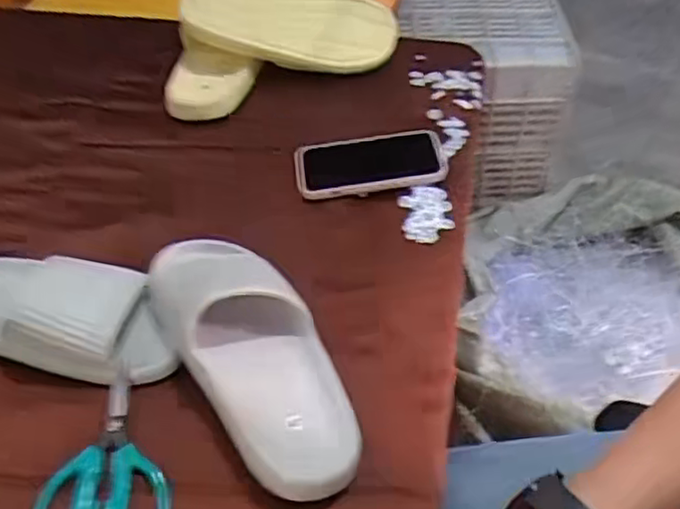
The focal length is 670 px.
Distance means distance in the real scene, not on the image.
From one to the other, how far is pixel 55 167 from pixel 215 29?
0.236 m

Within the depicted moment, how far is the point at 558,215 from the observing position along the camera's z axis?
1098mm

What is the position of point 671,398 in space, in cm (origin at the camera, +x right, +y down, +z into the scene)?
(19.0, 8.2, 37.9)

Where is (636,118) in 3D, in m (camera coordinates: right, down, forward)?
(0.757, -0.348, 1.684)

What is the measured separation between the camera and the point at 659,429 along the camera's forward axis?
0.373 meters

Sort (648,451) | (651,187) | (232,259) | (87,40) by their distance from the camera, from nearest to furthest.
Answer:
(648,451)
(232,259)
(87,40)
(651,187)

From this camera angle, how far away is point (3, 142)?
0.794 metres

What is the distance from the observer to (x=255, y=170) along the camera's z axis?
71.3 centimetres

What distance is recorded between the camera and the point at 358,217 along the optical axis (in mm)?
658

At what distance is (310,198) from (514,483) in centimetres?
33.0

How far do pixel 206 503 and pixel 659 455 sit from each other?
0.307 meters

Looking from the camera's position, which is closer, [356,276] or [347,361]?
[347,361]

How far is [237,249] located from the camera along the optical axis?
61.0 cm

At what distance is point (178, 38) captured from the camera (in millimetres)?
860

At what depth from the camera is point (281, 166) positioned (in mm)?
703

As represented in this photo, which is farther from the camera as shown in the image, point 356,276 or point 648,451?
point 356,276

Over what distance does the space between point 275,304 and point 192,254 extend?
0.100 m

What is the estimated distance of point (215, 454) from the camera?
511mm

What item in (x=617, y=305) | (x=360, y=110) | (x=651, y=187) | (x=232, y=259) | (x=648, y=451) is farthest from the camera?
(x=651, y=187)

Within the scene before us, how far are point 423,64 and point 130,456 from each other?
1.837ft

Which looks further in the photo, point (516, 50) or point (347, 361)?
point (516, 50)

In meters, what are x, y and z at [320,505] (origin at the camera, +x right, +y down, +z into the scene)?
(-0.013, 0.173, 0.467)

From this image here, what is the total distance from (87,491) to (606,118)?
1.530m
